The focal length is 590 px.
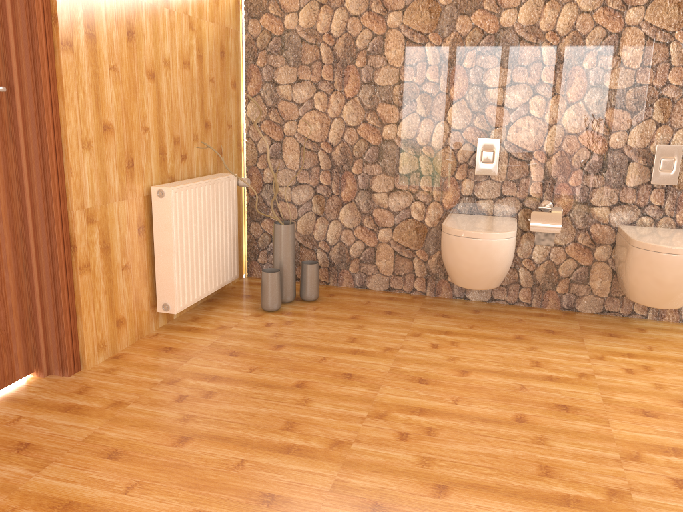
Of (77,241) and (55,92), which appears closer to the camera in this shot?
(55,92)

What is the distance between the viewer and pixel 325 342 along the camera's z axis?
2.77 metres

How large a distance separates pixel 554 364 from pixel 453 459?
95cm

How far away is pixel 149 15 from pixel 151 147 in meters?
0.57

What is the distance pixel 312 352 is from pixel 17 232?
1276 mm

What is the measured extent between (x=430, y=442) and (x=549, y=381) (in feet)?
2.43

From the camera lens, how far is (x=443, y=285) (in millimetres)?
3445

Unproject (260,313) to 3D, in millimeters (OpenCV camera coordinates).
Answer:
(-429, 306, 3134)

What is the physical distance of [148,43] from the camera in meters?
2.60

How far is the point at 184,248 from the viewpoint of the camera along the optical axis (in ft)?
9.23

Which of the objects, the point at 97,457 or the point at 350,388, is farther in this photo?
the point at 350,388

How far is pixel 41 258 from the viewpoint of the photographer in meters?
2.25

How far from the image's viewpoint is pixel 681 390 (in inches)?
93.5

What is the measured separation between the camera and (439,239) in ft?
11.1

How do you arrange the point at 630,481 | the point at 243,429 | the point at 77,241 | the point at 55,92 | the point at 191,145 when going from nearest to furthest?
the point at 630,481 → the point at 243,429 → the point at 55,92 → the point at 77,241 → the point at 191,145

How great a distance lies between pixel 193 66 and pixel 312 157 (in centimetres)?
85

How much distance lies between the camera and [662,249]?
2.62 m

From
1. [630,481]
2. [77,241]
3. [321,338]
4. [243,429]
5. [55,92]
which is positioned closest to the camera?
[630,481]

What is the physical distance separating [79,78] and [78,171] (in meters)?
0.35

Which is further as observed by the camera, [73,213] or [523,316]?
[523,316]

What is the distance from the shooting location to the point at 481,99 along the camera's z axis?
3161 millimetres

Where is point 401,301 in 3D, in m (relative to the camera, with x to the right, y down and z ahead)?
(0.35, 0.26, 3.41)

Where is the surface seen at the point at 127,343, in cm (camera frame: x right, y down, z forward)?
(-96, 39, 265)
